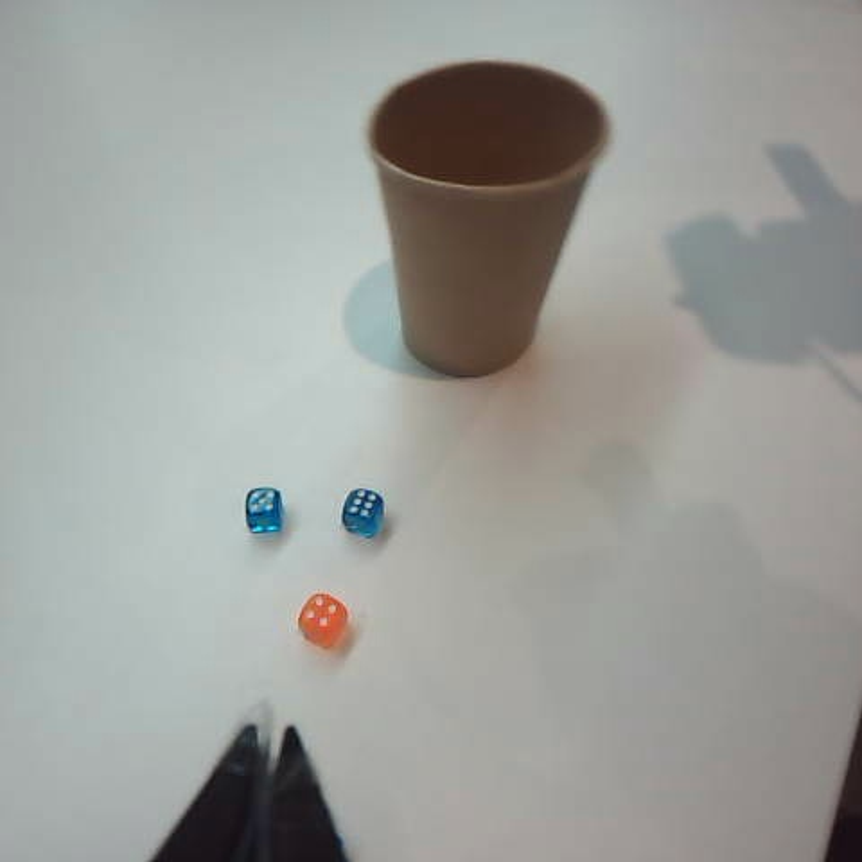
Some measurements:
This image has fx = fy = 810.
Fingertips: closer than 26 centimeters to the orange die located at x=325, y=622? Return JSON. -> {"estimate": true}
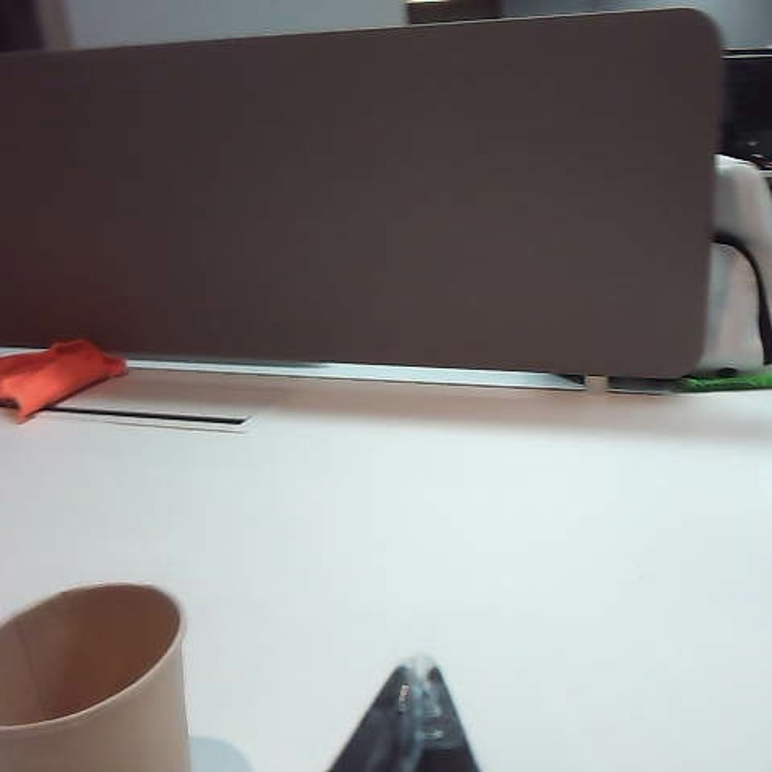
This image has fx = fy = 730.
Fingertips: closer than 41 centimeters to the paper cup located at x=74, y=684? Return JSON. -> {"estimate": true}
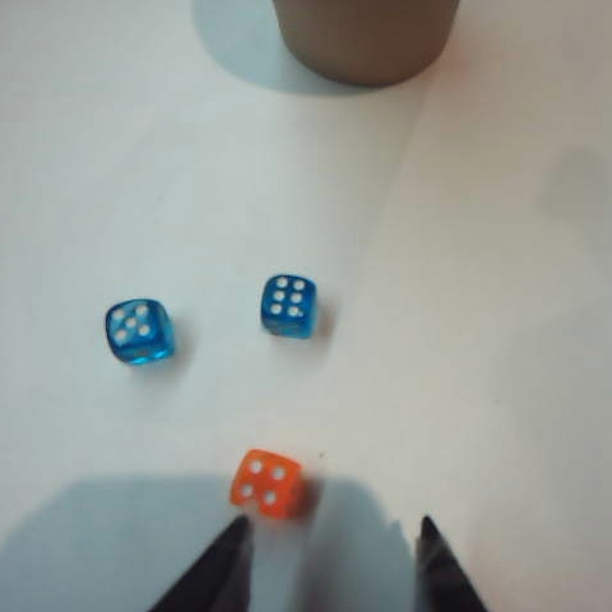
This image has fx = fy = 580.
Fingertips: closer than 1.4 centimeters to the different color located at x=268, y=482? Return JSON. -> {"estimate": false}
